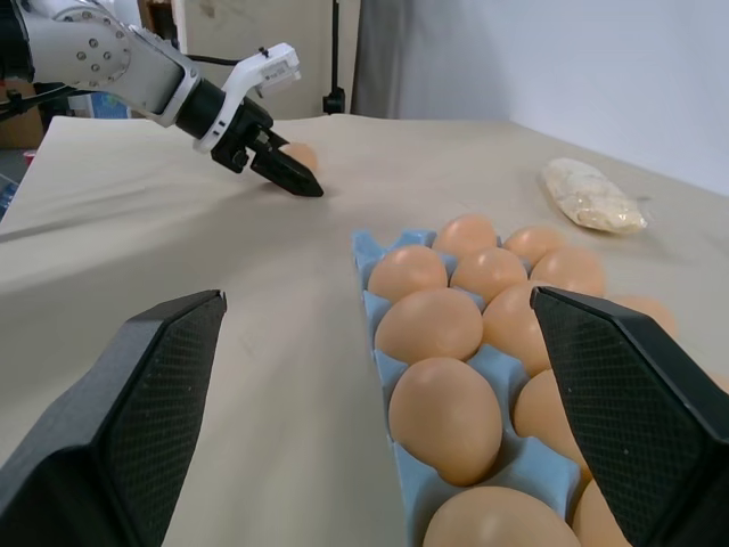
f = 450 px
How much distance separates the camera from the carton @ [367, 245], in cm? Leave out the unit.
30
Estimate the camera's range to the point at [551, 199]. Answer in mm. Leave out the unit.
499
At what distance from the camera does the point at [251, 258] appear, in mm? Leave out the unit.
327
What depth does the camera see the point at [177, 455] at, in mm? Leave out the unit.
75
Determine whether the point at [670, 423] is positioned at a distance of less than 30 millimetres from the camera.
Nope.
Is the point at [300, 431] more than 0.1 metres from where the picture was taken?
Yep.
